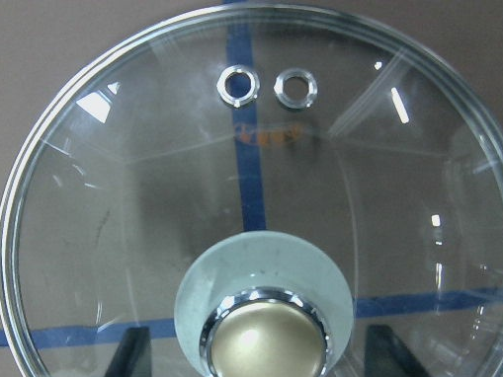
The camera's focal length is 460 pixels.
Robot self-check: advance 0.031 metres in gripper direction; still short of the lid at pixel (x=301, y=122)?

Yes.

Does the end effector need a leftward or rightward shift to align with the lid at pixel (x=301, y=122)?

Right.

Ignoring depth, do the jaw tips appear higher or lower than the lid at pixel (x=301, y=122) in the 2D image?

Lower.

